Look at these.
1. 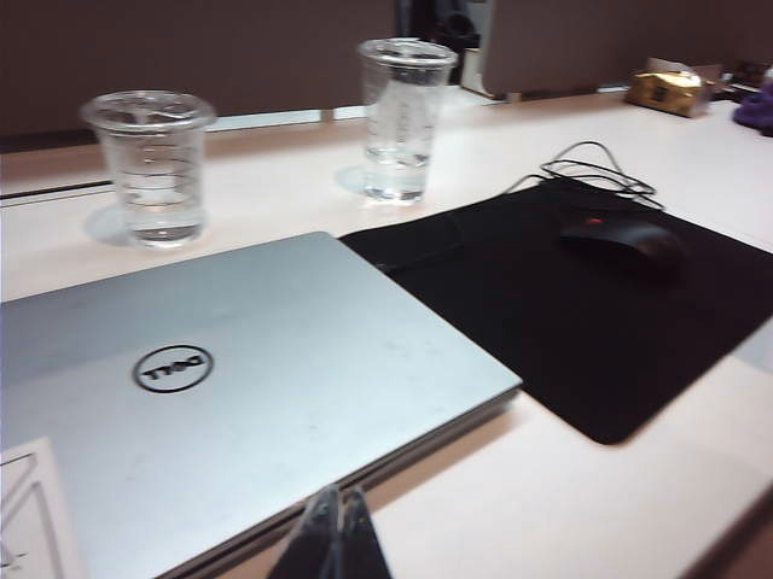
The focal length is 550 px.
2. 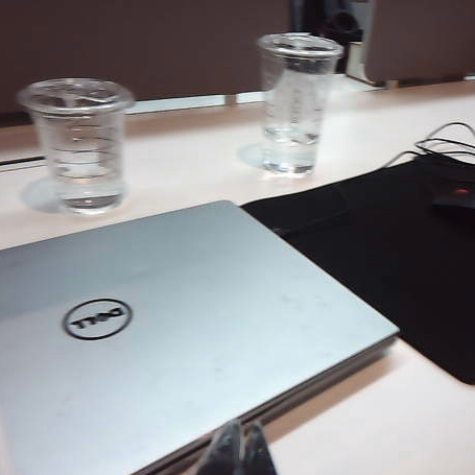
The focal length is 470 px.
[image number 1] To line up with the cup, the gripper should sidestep left.
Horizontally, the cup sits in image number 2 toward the left.
